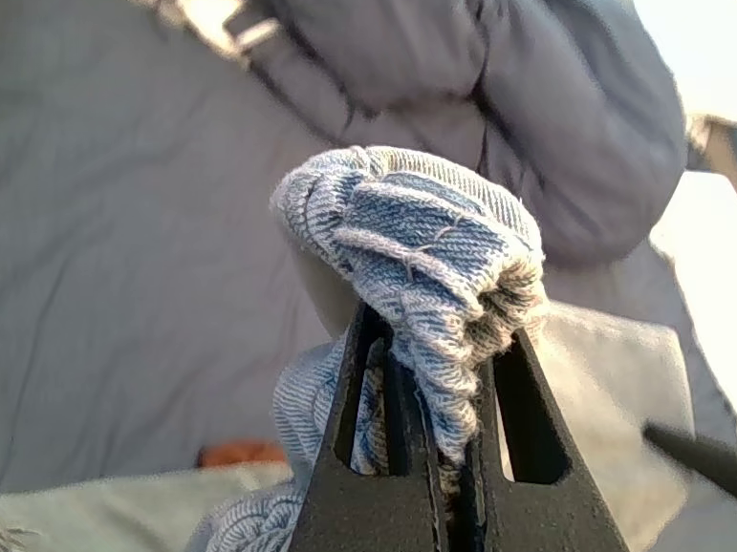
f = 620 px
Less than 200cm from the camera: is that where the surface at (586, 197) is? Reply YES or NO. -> YES
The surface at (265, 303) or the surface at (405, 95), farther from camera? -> The surface at (405, 95) sits farther back.
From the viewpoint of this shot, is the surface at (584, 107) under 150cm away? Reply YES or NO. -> YES
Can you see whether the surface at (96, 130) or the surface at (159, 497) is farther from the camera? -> It's the surface at (96, 130).
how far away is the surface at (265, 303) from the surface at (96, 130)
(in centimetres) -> I get 27.6cm.
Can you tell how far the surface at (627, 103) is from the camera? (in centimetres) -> I'd say 112.4cm.
